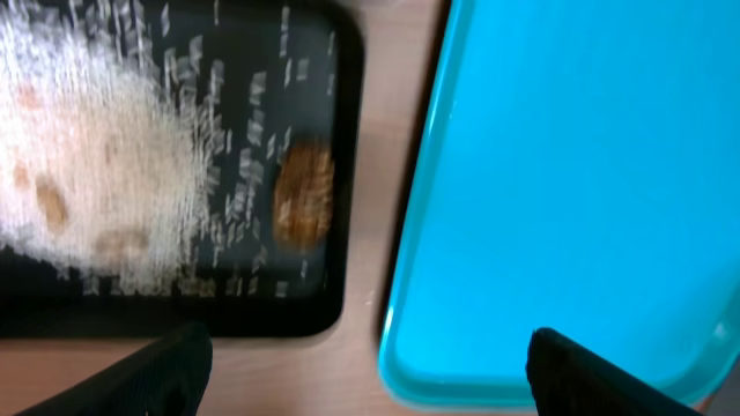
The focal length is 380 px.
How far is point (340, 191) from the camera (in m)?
0.223
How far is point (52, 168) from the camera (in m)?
0.198
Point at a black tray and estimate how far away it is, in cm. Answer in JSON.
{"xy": [286, 305], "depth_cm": 24.6}
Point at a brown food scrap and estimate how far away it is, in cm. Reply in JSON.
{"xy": [302, 198], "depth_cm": 20.7}
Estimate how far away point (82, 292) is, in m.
0.227
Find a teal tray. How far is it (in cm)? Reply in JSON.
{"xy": [571, 235], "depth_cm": 26.4}
